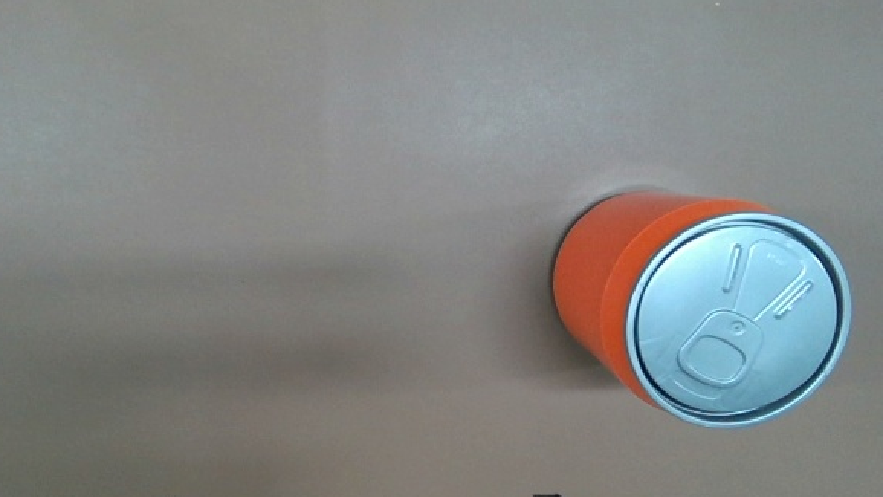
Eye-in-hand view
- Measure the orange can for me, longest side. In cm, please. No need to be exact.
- ~26 cm
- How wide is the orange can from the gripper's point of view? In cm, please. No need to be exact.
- ~17 cm
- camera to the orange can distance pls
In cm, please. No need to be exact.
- ~44 cm
